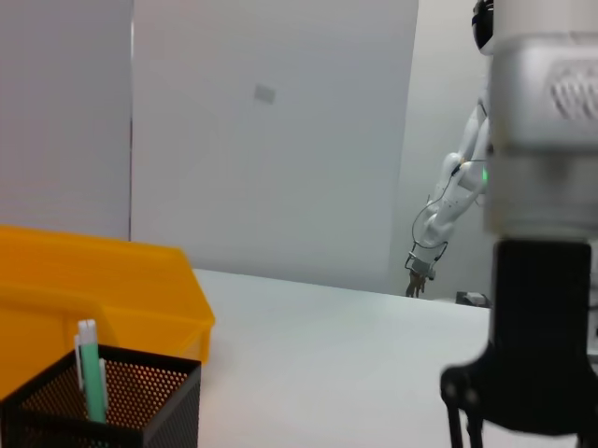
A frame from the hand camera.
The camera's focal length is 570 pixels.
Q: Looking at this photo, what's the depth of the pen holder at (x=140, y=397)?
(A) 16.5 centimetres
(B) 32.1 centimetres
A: (B)
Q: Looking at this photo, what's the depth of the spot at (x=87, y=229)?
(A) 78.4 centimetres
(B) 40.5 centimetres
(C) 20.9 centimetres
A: (A)
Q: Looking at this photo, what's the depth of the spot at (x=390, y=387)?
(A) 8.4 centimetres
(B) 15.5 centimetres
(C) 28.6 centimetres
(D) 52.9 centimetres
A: (D)
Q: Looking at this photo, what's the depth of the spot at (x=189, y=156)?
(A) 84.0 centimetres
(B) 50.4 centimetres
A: (A)
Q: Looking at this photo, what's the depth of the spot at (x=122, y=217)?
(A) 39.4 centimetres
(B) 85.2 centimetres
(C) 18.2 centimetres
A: (B)
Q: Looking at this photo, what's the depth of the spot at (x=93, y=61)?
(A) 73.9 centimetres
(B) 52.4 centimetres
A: (A)
